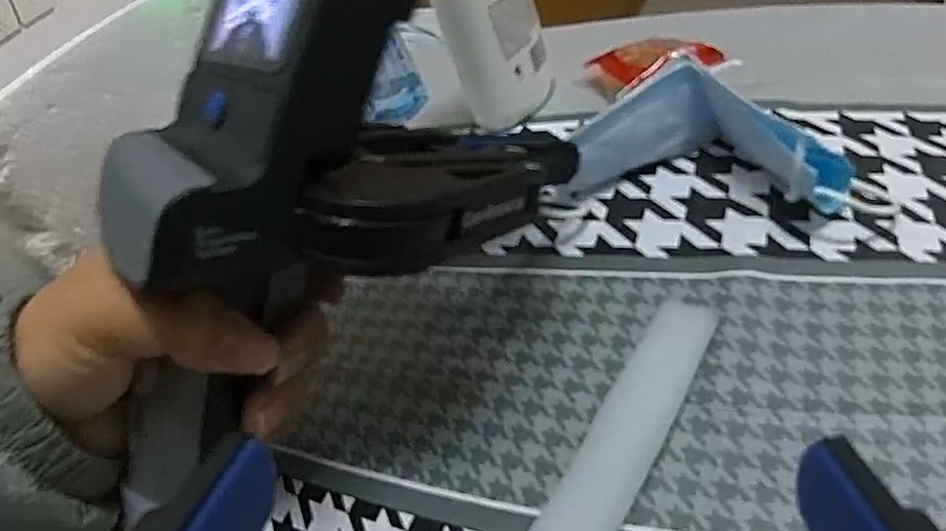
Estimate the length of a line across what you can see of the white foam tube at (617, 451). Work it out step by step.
True span ≈ 2.1 cm
Opposite edges: (585, 434), (649, 469)
Span in pixels = sqrt((649 - 585)^2 + (469 - 434)^2) = 73 px
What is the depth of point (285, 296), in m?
0.17
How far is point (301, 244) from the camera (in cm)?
14.2
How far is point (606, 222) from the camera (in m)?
0.28
